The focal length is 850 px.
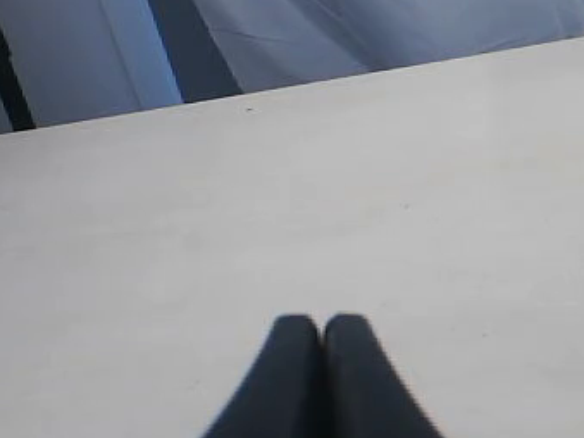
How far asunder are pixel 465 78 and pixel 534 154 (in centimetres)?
13.2

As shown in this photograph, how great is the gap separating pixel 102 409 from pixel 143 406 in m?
0.022

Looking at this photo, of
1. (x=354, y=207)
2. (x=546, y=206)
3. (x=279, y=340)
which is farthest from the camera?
(x=354, y=207)

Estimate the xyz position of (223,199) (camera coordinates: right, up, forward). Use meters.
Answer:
(-0.046, 0.013, 0.566)

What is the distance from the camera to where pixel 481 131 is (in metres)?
0.560

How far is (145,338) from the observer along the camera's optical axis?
46.1 cm

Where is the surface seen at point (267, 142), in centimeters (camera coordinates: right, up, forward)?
(-1.8, 5.6, 62.2)

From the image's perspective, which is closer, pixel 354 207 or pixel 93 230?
pixel 354 207

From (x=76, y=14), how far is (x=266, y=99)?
1.592ft

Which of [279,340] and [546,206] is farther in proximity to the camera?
[546,206]

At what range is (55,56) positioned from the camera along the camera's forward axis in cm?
111.7

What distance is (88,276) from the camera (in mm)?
527

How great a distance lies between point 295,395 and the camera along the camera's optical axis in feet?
0.307

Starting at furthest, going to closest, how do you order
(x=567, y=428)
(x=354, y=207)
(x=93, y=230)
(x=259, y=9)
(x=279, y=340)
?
(x=259, y=9)
(x=93, y=230)
(x=354, y=207)
(x=567, y=428)
(x=279, y=340)

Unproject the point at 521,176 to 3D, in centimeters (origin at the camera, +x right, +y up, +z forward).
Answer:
(13.7, 2.5, 50.4)

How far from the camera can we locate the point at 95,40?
1088 mm

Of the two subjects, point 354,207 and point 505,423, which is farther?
point 354,207

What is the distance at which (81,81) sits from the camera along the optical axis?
113.6 centimetres

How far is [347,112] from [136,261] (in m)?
0.200

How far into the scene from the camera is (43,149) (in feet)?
2.337

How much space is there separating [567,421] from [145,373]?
20.5cm

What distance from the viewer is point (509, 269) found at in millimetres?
434
